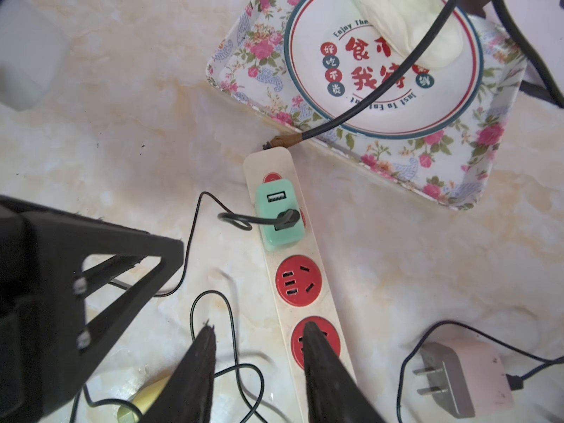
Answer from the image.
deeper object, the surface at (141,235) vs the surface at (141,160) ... The surface at (141,160).
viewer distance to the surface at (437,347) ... 207 mm.
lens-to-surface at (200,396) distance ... 74 mm.
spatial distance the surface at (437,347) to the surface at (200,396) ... 205 mm.
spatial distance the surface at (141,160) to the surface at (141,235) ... 161 mm.
